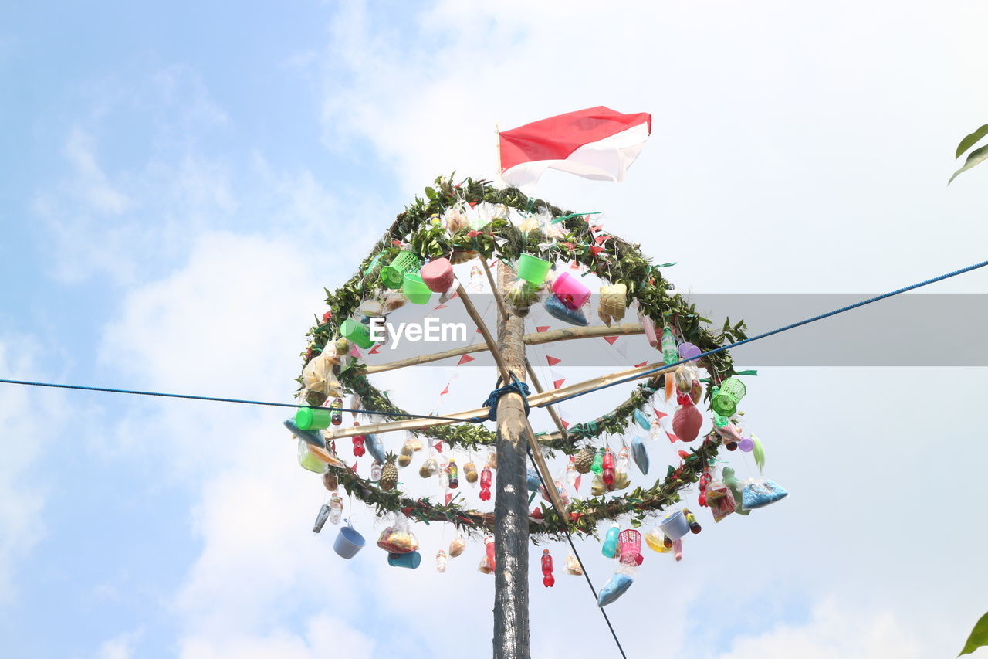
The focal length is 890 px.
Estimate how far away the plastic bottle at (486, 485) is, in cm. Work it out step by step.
Opposite edges: (486, 466), (485, 501)
Physical size ≈ 38.7 cm
Apparent size = √((486 - 485)² + (501 - 466)²) = 35 px
Distance from the camera = focal length × physical size / apparent size = 890 × 38.7 / 35 = 984.1 cm
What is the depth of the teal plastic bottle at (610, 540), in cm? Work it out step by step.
Opposite edges: (615, 525), (610, 558)
Physical size ≈ 33.3 cm
Apparent size = √((615 - 610)² + (558 - 525)²) = 33 px
Distance from the camera = focal length × physical size / apparent size = 890 × 33.3 / 33 = 898.1 cm
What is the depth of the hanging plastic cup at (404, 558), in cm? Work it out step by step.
Opposite edges: (387, 560), (421, 560)
Physical size ≈ 35.0 cm
Apparent size = 421 - 387 = 34 px
Distance from the camera = focal length × physical size / apparent size = 890 × 35.0 / 34 = 916.2 cm
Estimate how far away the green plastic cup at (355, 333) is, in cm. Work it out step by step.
Opposite edges: (341, 323), (374, 343)
Physical size ≈ 35.5 cm
Apparent size = √((374 - 341)² + (343 - 323)²) = 39 px
Distance from the camera = focal length × physical size / apparent size = 890 × 35.5 / 39 = 810.1 cm
